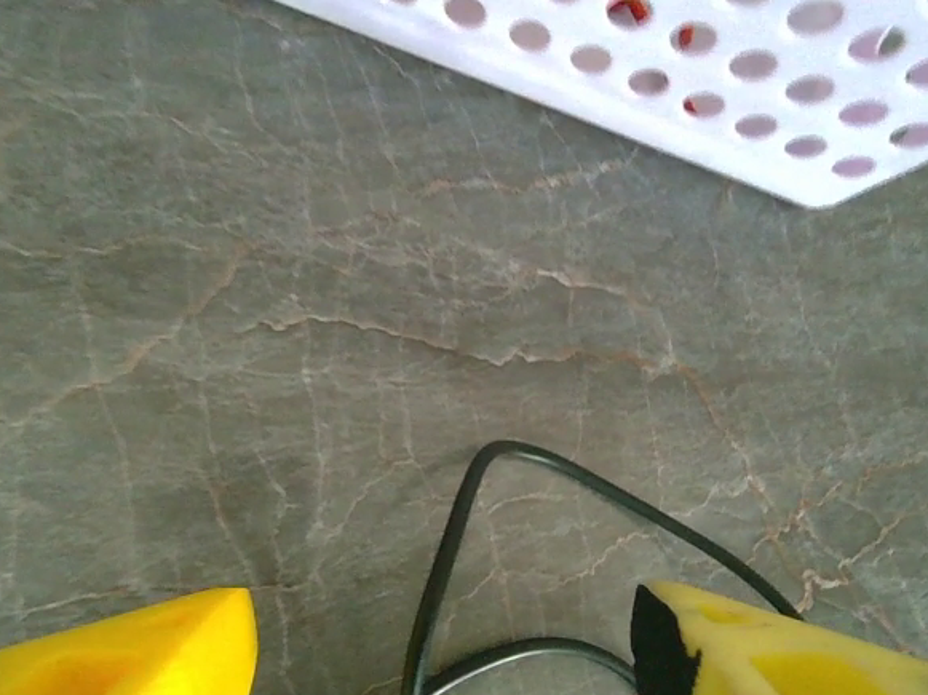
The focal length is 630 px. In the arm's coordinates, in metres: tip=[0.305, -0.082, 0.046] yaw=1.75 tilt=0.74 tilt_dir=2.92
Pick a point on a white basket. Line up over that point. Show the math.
White basket: at (816, 99)
Where the gripper would land: (382, 593)
Error right in the image ≈ 0.084 m
Error up in the image ≈ 0.102 m
Image right, in the arm's axes = (cos(yaw), sin(yaw)) = (cos(1.75), sin(1.75)) = (-0.178, 0.984)
Image up, in the arm's axes = (-sin(yaw), cos(yaw)) = (-0.984, -0.178)
Move = error right · image right + error up · image up = 0.084 · (-0.178, 0.984) + 0.102 · (-0.984, -0.178) = (-0.115, 0.065) m
Target = tip + move = (0.305, -0.082) + (-0.115, 0.065) = (0.190, -0.017) m
Distance to move = √((-0.115)² + 0.065²) = 0.132 m
Lined up already (within 0.02 m)? 0.132 ≥ 0.02, so no
